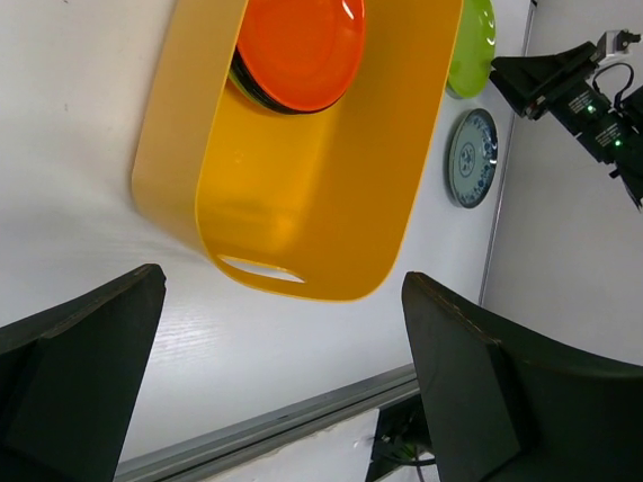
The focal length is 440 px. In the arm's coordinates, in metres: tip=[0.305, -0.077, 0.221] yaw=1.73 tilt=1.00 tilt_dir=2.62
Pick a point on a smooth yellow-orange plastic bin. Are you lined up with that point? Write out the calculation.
Smooth yellow-orange plastic bin: pixel (302, 199)
Going straight down, the gripper lands at: (72, 213)
Offset right in the image ≈ 0.212 m
Offset up in the image ≈ -0.005 m (measured parallel to the ground, though from here the point appears above the landing spot)
Image right, in the arm's axes = (cos(yaw), sin(yaw)) = (cos(1.73), sin(1.73)) = (-0.159, 0.987)
Image up, in the arm's axes = (-sin(yaw), cos(yaw)) = (-0.987, -0.159)
Move = offset right × image right + offset up × image up = 0.212 × (-0.159, 0.987) + (-0.005) × (-0.987, -0.159) = (-0.029, 0.210) m
New position = tip + move = (0.305, -0.077) + (-0.029, 0.210) = (0.276, 0.133) m
Length of the move = √((-0.029)² + 0.210²) = 0.212 m
Lined up (within 0.02 m)? 0.212 ≥ 0.02, so no
